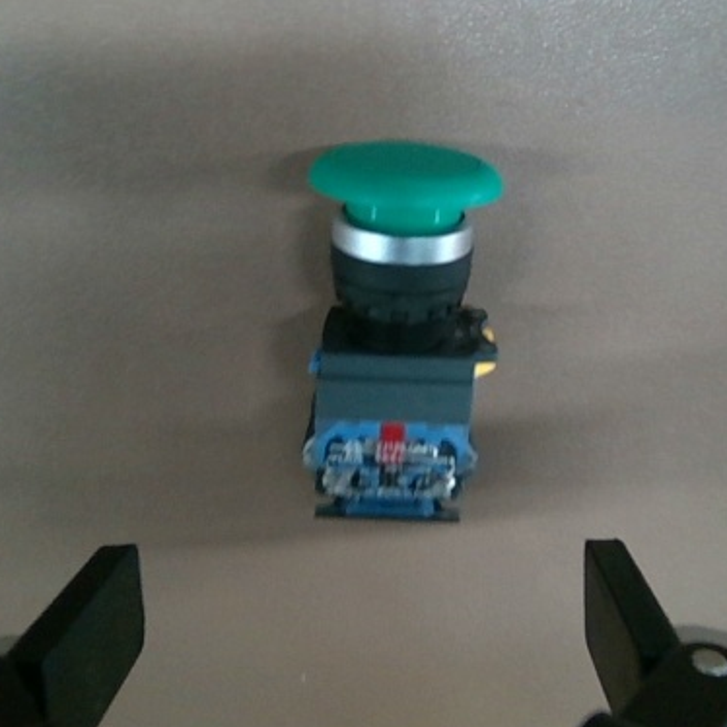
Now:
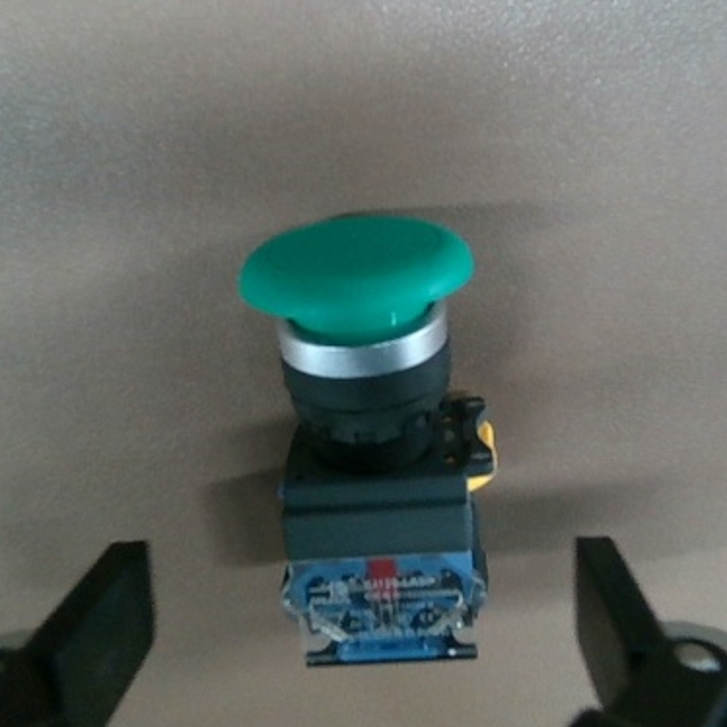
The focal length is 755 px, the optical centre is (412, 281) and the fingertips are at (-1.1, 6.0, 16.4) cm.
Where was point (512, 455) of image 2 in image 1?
[501, 369]
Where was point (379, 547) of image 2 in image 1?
[394, 415]
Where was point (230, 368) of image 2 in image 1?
[269, 260]
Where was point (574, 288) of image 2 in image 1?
[572, 229]
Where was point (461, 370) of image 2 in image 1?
[471, 284]
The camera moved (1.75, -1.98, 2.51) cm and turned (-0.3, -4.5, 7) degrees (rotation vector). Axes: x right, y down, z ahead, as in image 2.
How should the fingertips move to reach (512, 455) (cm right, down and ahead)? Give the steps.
In image 1: (501, 369)
Lens distortion: small
With the camera's turn undone = (501, 369) rotated by (0.3, 4.5, -7) degrees = (572, 351)
Shift in y = 351 - 455 = -104 px
Pixels from centre = 351 - 281 = 70 px
Depth = (focal length * move down - pixels from centre * move ahead) / shift = (755 * (-1.98) - 70 * 2.51) / (-104) = (-1494.9 - 175.7) / (-104) = -1670.6 / (-104) = 16.1 cm
Right of the camera = (x - centre x) * depth / focal length = (512 - 412) * 16.1 / 755 = 2.1 cm
Down from the camera = (y - centre y) * depth / focal length = (455 - 281) * 16.1 / 755 = 3.7 cm
From the fingertips = (right, down, depth) - fingertips = (2.1, 3.7, 16.1) - (-1.1, 6.0, 16.4) = (3.2, -2.3, -0.3) cm
Would closing now pinch that exact spot? no
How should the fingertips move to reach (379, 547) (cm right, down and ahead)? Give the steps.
In image 1: (394, 415)
Lens distortion: small
With the camera's turn undone = (394, 415) rotated by (0.3, 4.5, -7) degrees = (469, 409)
Shift in y = 409 - 547 = -138 px
Pixels from centre = 409 - 281 = 128 px
Depth = (focal length * move down - pixels from centre * move ahead) / shift = (755 * (-1.98) - 128 * 2.51) / (-138) = (-1494.9 - 321.28) / (-138) = -1816.18 / (-138) = 13.2 cm
Right of the camera = (x - centre x) * depth / focal length = (379 - 412) * 13.2 / 755 = -0.6 cm
Down from the camera = (y - centre y) * depth / focal length = (547 - 281) * 13.2 / 755 = 4.7 cm
From the fingertips = (right, down, depth) - fingertips = (-0.6, 4.7, 13.2) - (-1.1, 6.0, 16.4) = (0.5, -1.3, -3.2) cm
Would closing now pinch that exact spot? maybe
